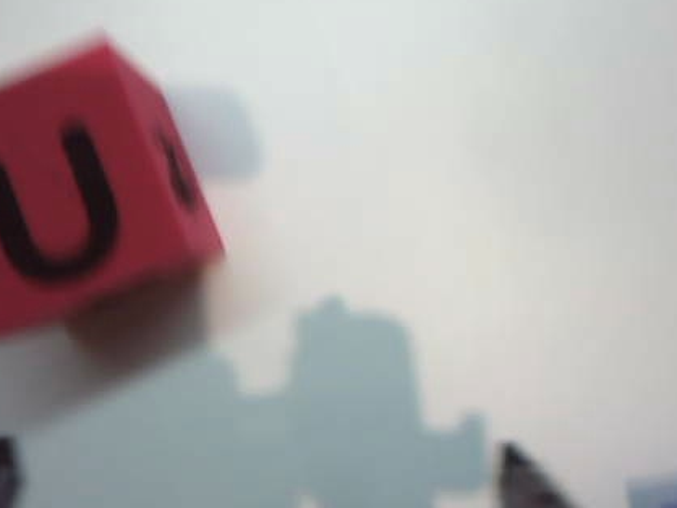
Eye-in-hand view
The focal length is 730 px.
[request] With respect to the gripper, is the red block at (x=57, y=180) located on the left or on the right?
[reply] left
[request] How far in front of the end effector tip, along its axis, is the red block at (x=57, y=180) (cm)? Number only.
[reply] 7.2
